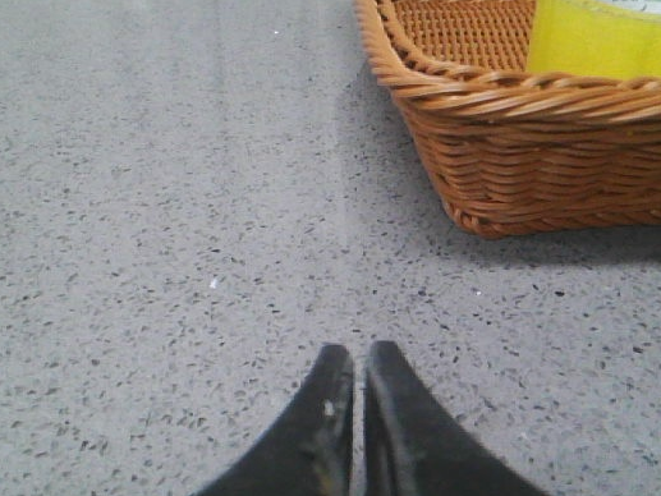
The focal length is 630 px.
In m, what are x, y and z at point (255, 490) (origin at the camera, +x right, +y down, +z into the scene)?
(-0.008, 0.025, 0.066)

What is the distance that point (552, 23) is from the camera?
0.843ft

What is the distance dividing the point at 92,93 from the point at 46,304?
172 millimetres

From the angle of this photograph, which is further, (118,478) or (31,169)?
(31,169)

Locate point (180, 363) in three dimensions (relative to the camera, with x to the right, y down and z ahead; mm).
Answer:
(-42, 32, 180)

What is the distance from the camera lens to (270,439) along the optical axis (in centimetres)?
7.9

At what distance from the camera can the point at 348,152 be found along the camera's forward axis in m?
0.282

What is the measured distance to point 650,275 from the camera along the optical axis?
209 mm

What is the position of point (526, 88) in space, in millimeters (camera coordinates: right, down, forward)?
(52, -42, 166)

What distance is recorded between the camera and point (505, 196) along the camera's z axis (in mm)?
206

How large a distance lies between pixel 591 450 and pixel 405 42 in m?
0.128

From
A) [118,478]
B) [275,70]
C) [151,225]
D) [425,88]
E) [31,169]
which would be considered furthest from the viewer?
[275,70]

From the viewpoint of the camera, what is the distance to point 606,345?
183mm

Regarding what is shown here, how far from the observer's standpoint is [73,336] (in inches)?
7.45

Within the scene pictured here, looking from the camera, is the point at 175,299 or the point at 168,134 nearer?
the point at 175,299

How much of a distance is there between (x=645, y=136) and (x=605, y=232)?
0.180ft

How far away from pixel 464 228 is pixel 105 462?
0.452 ft

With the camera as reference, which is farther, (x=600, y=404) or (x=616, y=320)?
(x=616, y=320)

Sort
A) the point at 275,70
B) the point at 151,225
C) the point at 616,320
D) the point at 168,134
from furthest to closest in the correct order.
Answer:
the point at 275,70 > the point at 168,134 > the point at 151,225 > the point at 616,320

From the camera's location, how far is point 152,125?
1.003 feet

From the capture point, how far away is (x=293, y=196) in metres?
0.252

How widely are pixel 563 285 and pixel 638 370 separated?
3.8 cm

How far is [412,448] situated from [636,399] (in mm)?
118
